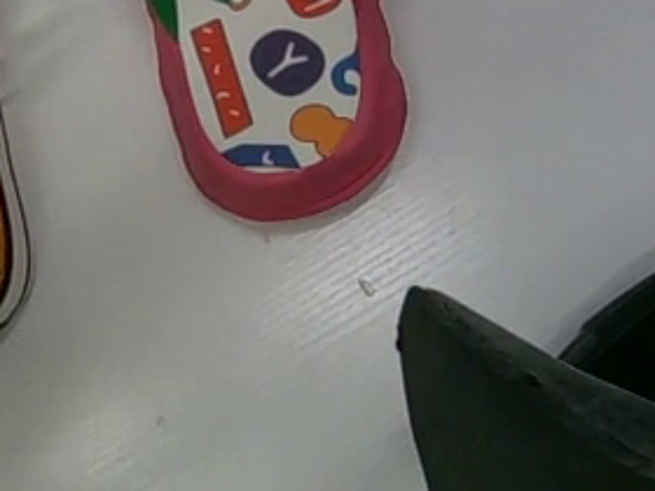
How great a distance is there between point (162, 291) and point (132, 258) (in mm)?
18

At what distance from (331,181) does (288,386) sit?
78mm

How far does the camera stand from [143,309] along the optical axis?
13.82 inches

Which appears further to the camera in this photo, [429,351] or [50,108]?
[50,108]

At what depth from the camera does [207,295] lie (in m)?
0.352

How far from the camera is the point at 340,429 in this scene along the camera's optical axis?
34.3 centimetres

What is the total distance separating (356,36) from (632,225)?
0.121m

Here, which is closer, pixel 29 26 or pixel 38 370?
pixel 38 370

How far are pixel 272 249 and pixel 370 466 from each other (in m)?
0.086

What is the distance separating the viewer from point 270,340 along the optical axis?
1.143 ft

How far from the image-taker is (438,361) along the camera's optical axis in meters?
0.134

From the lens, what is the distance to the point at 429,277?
352 mm

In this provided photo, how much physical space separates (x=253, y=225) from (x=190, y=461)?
9.1cm

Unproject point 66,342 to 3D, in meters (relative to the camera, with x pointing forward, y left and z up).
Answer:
(0.349, 0.101, -0.038)

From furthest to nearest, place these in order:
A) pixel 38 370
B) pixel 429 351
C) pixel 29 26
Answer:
pixel 29 26, pixel 38 370, pixel 429 351

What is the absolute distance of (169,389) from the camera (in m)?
0.346

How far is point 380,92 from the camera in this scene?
0.331 m

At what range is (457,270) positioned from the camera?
35.2cm

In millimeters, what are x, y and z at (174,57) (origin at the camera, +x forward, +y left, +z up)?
(334, 56, 69)

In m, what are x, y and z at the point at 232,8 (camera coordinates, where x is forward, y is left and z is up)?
(0.332, 0.034, 0.086)

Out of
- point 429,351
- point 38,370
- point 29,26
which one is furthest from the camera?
point 29,26

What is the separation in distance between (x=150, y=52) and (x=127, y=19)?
0.72 inches
